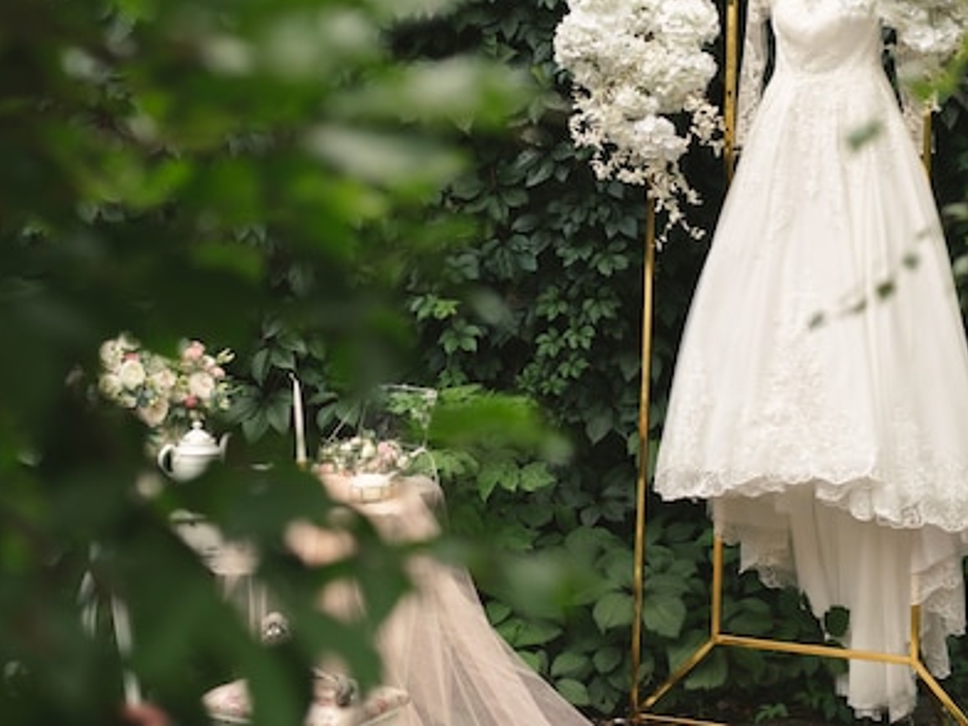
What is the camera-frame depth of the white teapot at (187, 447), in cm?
299.7
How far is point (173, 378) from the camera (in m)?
2.99
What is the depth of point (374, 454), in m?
3.29
